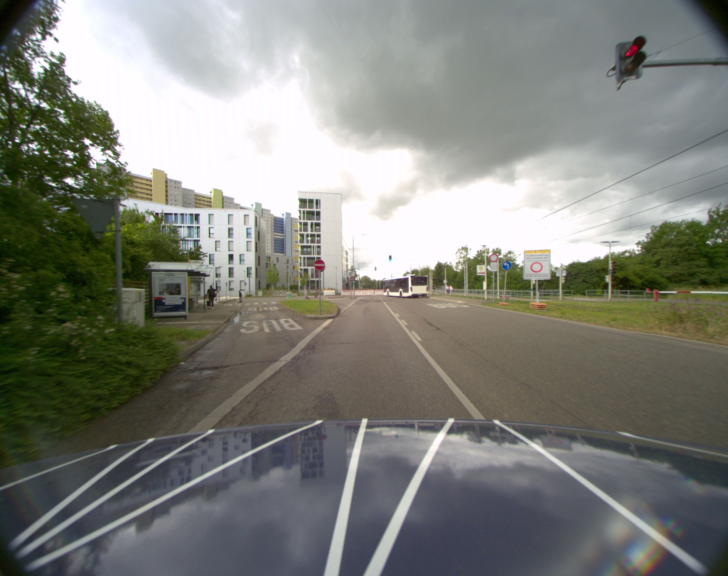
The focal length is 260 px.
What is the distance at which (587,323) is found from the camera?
9.32m

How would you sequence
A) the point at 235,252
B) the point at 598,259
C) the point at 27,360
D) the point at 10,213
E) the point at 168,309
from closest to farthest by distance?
1. the point at 27,360
2. the point at 10,213
3. the point at 168,309
4. the point at 598,259
5. the point at 235,252

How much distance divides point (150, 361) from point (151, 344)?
300mm

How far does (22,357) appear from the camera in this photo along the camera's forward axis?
2.93 metres

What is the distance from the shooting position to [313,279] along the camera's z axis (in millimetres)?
64192

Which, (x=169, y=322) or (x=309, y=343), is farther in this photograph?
(x=169, y=322)

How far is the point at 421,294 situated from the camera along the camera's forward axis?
31894 mm

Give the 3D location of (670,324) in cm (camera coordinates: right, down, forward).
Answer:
(807, 89, 676)

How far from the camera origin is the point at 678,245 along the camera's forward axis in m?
38.9

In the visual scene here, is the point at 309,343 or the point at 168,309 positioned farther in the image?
the point at 168,309

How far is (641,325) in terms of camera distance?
877cm

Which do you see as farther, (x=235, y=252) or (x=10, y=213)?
(x=235, y=252)

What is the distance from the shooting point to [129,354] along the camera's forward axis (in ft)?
14.4

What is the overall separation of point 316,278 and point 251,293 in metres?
16.9

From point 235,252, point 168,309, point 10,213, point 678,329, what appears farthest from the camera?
point 235,252

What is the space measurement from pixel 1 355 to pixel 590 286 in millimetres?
47928

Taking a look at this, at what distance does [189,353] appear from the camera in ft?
21.4

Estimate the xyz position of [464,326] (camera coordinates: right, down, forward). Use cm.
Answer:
(385, 137, 998)

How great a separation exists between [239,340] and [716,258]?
63.3 meters

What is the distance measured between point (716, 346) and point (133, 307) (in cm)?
1384

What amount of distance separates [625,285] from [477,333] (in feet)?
148

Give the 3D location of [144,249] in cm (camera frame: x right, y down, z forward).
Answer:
(-1167, -218, 1349)

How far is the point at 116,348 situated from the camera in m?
4.26
